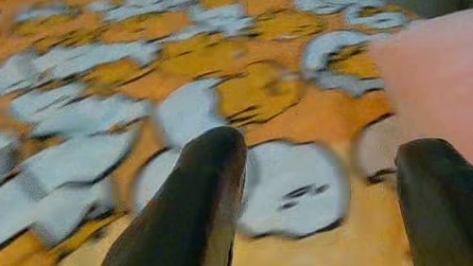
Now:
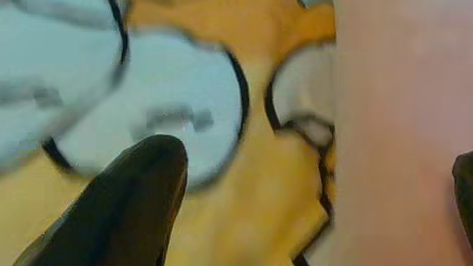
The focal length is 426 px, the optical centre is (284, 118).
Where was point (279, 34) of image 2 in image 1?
[345, 122]
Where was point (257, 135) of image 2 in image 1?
[353, 189]
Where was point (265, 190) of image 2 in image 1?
[371, 220]
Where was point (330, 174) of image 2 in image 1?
hidden
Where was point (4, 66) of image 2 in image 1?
hidden
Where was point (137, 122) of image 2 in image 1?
[276, 200]
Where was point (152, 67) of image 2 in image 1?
[271, 166]
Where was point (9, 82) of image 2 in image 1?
hidden
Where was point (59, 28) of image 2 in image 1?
hidden
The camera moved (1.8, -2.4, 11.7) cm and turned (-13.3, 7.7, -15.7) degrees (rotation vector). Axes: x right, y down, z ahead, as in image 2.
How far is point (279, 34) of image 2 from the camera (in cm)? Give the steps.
In image 1: (345, 122)
Lens distortion: small
Corrected for the turn = (345, 122) rotated by (13.3, -7.7, 15.7) degrees = (299, 32)
Parallax in x = 299 - 279 = 20 px
Pixels from centre = 299 - 284 = 15 px
Depth = (focal length * move right - pixels from centre * move ahead) / parallax = (426 * 1.8 - 15 * 11.7) / 20 = (766.8 - 175.5) / 20 = 591.3 / 20 = 29.6 cm
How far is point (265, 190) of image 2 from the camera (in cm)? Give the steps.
In image 1: (371, 220)
Lens distortion: small
Corrected for the turn = (371, 220) rotated by (13.3, -7.7, 15.7) degrees = (295, 131)
Parallax in y = 131 - 190 = -59 px
Pixels from centre = 131 - 118 = 13 px
Depth = (focal length * move down - pixels from centre * move ahead) / parallax = (426 * (-2.4) - 13 * 11.7) / (-59) = (-1022.4 - 152.1) / (-59) = -1174.5 / (-59) = 19.9 cm
